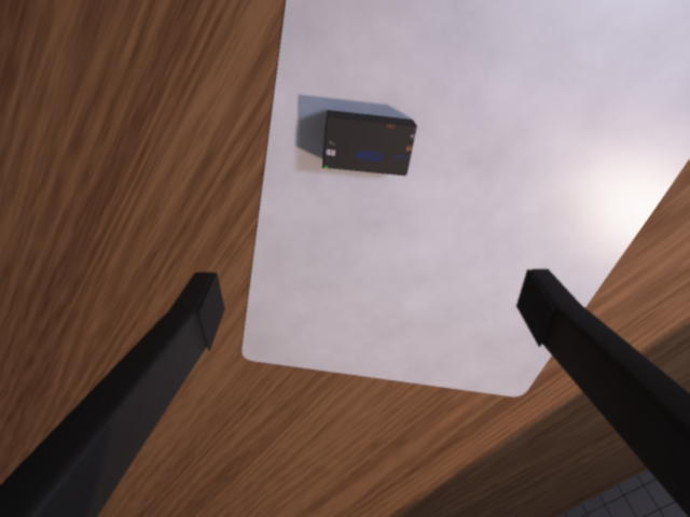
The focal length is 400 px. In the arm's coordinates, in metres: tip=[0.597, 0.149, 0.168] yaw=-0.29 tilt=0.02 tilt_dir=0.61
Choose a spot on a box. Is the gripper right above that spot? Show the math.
Box: at (368, 142)
Spot straight below the gripper: (351, 140)
Gap right in the picture: about 0.012 m
Gap up in the picture: about -0.002 m
Picture right, in the arm's axes = (cos(yaw), sin(yaw)) = (cos(-0.29), sin(-0.29)) = (0.958, -0.286)
Picture up, in the arm's axes = (-sin(yaw), cos(yaw)) = (0.286, 0.958)
Move = gap right * picture right + gap up * picture up = 0.012 * (0.958, -0.286) + (-0.002) * (0.286, 0.958) = (0.011, -0.005) m
Target = tip + move = (0.597, 0.149) + (0.011, -0.005) = (0.608, 0.144) m
Length of the move = sqrt(0.011^2 + (-0.005)^2) = 0.012 m
Lined up (within 0.02 m)? 0.012 < 0.02, so yes
